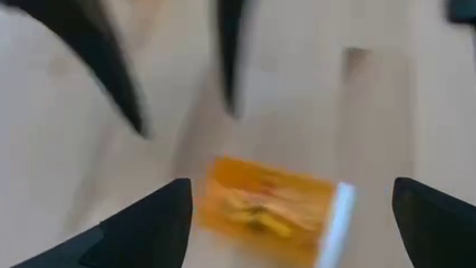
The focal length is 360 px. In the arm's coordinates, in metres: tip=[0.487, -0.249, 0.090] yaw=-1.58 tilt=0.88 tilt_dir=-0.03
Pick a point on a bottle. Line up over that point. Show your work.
Bottle: pixel (265, 207)
Going straight down, the gripper lands at: (280, 256)
Offset right in the picture: about -0.006 m
Offset up in the picture: about 0.025 m
Picture right, in the arm's axes = (cos(yaw), sin(yaw)) = (cos(-1.58), sin(-1.58)) = (-0.009, -1.000)
Picture up, in the arm's axes = (-sin(yaw), cos(yaw)) = (1.000, -0.009)
Move = offset right * picture right + offset up * picture up = -0.006 * (-0.009, -1.000) + 0.025 * (1.000, -0.009) = (0.025, 0.006) m
Goal = tip + move = (0.487, -0.249) + (0.025, 0.006) = (0.512, -0.243) m
Distance to move = sqrt(0.025^2 + 0.006^2) = 0.026 m
Lined up already (within 0.02 m)? 0.026 >= 0.02, so no
